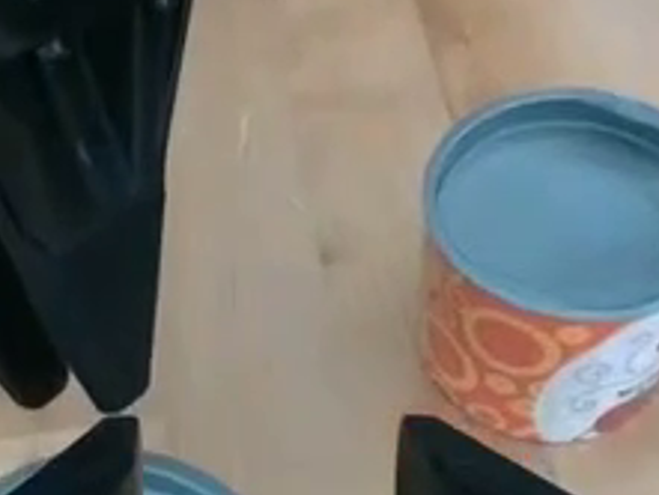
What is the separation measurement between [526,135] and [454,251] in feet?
0.13

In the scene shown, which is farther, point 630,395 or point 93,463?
point 630,395

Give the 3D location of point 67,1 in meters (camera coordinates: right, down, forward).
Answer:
(-0.035, -0.033, 0.125)

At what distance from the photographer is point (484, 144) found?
232 mm

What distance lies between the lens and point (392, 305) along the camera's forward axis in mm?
269

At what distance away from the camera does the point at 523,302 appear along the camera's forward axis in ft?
0.66

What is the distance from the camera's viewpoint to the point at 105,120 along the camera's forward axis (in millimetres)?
151

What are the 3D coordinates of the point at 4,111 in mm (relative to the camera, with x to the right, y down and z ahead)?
(-45, -19, 130)

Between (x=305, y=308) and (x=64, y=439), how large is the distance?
0.07 meters

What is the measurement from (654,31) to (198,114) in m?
0.15

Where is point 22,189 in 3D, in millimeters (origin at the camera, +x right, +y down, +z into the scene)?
(-46, -9, 140)

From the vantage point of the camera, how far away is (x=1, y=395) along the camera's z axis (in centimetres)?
25.4

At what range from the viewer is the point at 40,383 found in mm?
179

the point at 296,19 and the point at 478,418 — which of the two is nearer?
the point at 478,418

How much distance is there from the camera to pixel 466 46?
328 millimetres

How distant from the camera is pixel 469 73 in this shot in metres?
0.32

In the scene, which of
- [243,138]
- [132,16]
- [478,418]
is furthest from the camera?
[243,138]

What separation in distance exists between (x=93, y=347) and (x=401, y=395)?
0.370 ft

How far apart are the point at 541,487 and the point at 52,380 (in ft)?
0.39

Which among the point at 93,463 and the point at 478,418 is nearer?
the point at 93,463

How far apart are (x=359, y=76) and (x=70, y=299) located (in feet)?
0.62

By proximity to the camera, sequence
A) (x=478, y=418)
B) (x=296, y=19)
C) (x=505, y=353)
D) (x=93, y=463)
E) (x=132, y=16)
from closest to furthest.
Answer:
(x=93, y=463) < (x=132, y=16) < (x=505, y=353) < (x=478, y=418) < (x=296, y=19)

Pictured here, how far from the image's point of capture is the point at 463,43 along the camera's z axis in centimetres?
32.8
